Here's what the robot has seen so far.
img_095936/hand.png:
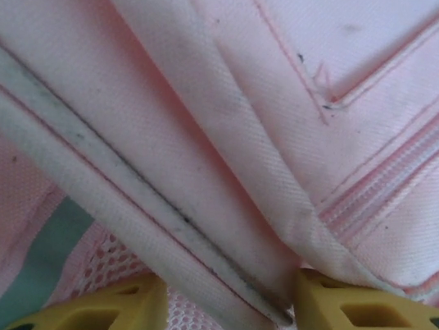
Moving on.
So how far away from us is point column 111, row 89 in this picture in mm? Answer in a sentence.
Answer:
Its depth is about 68 mm.
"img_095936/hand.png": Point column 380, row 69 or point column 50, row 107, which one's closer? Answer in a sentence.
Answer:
Point column 50, row 107 is nearer.
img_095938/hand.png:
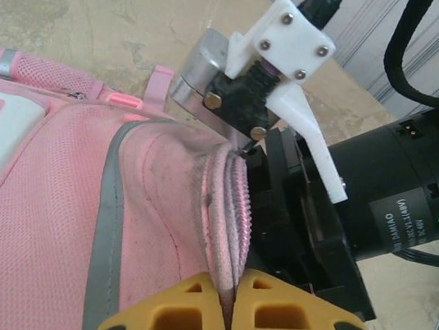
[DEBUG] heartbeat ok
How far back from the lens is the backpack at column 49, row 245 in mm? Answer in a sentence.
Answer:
It's roughly 168 mm from the lens.
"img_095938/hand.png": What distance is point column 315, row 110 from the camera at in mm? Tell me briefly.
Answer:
Roughly 521 mm from the viewpoint.
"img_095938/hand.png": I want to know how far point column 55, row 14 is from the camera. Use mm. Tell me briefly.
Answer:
Roughly 413 mm.
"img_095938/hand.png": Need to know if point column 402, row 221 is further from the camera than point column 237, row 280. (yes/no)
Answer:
yes
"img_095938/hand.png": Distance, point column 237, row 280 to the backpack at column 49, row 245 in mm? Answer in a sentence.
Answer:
I get 129 mm.
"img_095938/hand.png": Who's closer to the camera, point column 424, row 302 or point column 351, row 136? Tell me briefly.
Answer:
Should be point column 424, row 302.
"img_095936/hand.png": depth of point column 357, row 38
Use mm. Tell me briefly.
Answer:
84 mm, roughly.
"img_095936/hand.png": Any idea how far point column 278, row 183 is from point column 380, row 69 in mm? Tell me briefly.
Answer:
About 44 mm apart.
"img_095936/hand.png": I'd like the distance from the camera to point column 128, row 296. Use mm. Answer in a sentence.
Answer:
That's 76 mm.
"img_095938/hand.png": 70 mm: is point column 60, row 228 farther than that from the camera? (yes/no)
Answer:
yes
